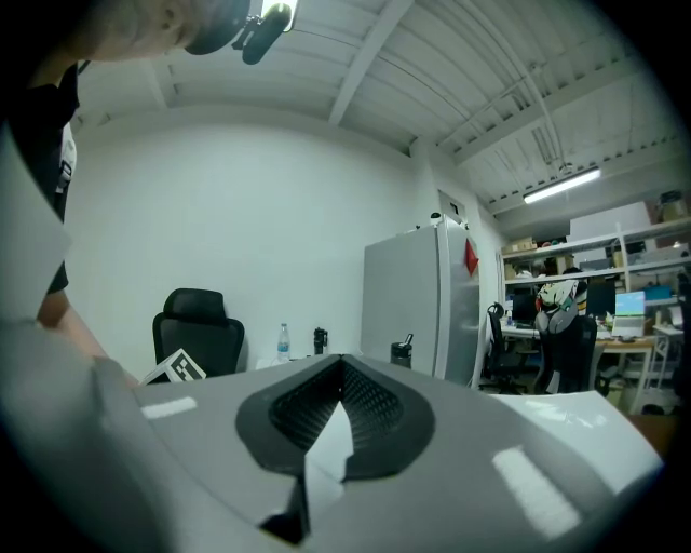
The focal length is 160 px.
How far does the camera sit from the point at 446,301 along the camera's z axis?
0.571m

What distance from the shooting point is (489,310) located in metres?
1.485

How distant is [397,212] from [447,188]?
642mm

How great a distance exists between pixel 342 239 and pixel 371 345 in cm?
71.2

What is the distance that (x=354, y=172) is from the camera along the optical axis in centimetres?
121.8

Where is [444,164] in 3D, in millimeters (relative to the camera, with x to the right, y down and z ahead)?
(1091, -1205, 1424)

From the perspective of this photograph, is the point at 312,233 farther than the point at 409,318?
Yes

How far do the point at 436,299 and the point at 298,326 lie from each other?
76.9cm

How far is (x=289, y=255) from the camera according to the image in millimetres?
970

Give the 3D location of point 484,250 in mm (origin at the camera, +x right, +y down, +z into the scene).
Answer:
(1617, -283, 1541)

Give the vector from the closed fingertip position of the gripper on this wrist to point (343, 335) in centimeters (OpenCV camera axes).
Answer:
(0.0, 35.4, 93.9)

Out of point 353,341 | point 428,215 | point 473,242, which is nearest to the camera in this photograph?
point 473,242

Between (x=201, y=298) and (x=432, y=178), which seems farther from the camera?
(x=432, y=178)

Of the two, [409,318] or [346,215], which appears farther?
[346,215]

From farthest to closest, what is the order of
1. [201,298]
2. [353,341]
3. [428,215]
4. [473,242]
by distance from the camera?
[428,215], [353,341], [473,242], [201,298]

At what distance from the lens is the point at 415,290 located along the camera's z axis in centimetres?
70.4

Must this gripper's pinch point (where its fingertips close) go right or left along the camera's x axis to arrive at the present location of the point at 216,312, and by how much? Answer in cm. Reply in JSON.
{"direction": "left", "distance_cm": 65.7}

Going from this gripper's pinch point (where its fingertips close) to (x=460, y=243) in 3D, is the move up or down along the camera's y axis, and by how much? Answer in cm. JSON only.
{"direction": "up", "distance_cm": 19.7}

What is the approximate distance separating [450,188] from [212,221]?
2.060 metres

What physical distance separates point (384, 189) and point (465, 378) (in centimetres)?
149.2

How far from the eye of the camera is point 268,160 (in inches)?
37.95

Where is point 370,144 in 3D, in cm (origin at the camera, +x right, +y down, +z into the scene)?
(25.4, -127.6, 133.5)

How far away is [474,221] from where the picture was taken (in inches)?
59.45

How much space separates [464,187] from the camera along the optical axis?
60.57 inches

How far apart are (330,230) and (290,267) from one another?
0.368m

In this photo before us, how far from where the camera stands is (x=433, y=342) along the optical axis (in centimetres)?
58.9

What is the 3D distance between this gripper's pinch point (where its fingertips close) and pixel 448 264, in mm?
636
